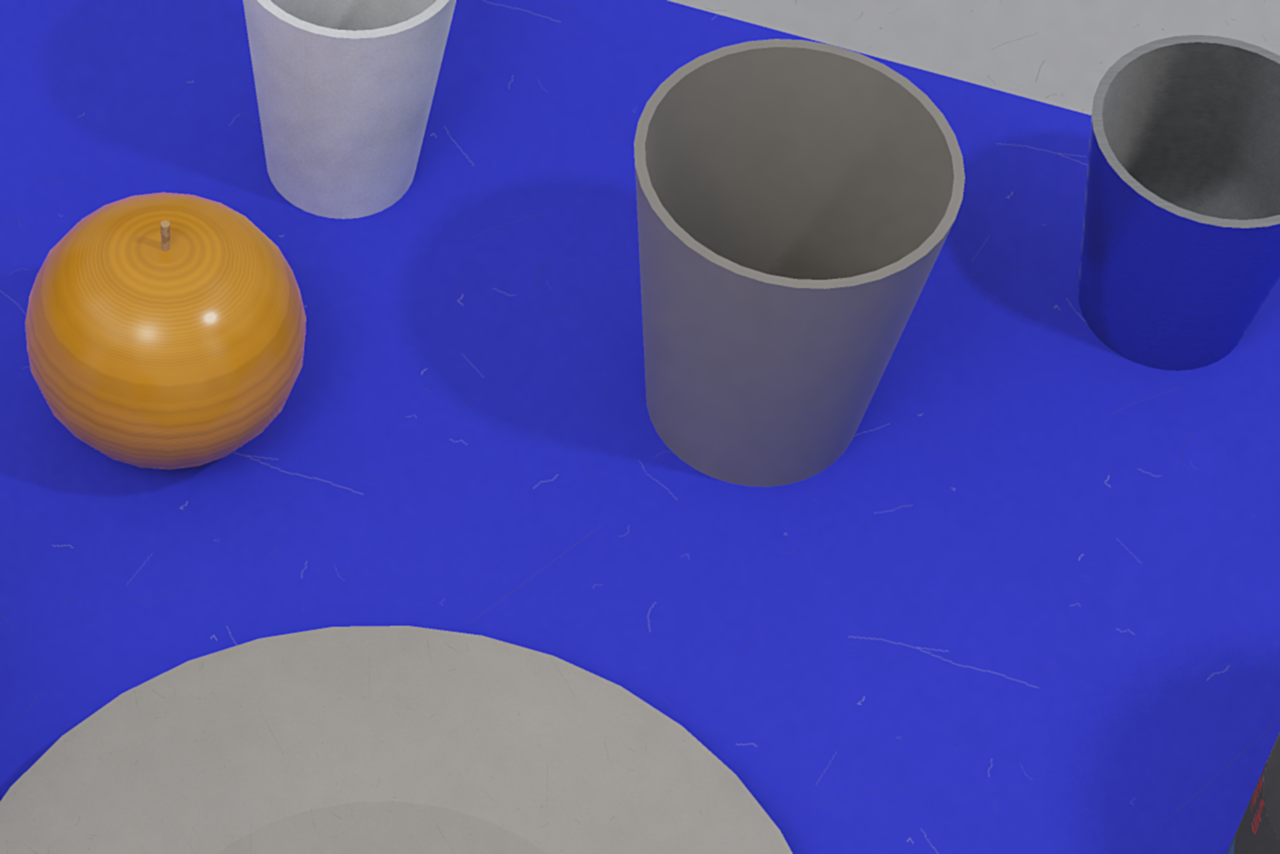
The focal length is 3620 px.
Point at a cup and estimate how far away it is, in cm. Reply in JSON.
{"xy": [787, 205], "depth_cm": 106.2}
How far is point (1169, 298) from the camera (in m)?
1.069
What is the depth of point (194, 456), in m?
1.015
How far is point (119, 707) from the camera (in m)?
0.975
